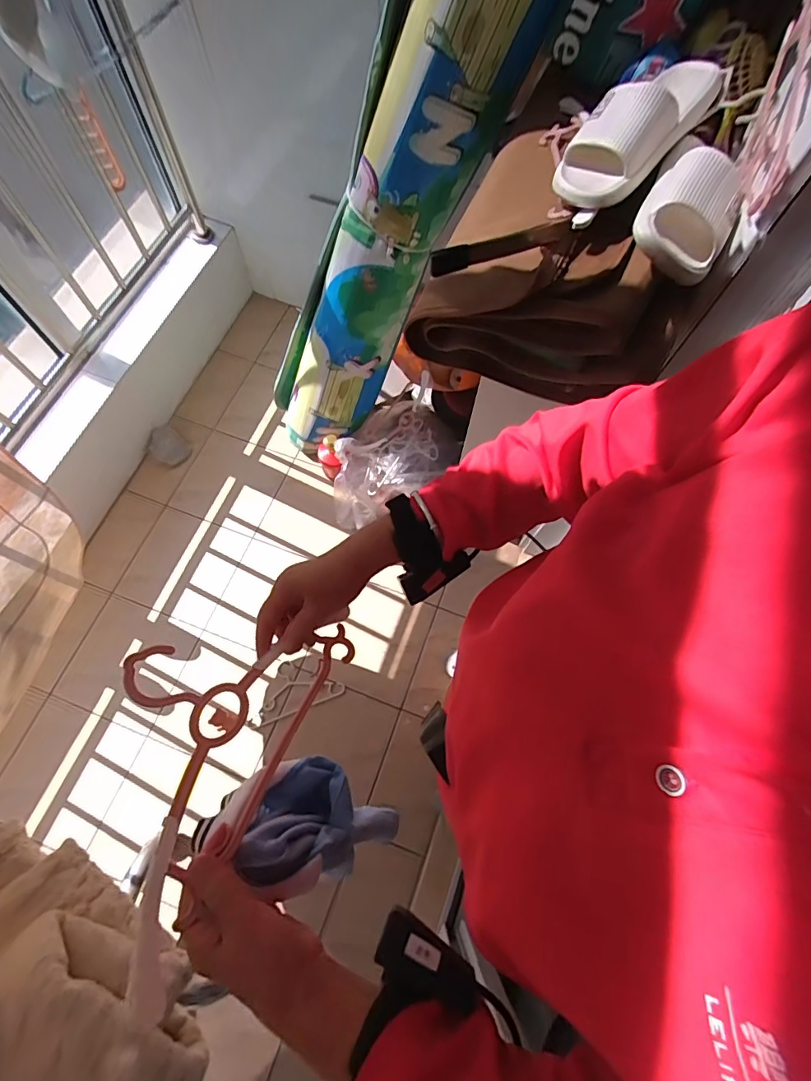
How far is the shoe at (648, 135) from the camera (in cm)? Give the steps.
Edges: (703, 60), (564, 203)
Physical size across the line of sight ≈ 24.4 cm
Apparent size = √((703 − 564)² + (203 − 60)²) = 199 px
Focal length ≈ 470 px
Distance from the camera = focal length × physical size / apparent size = 470 × 24.4 / 199 = 57.6 cm
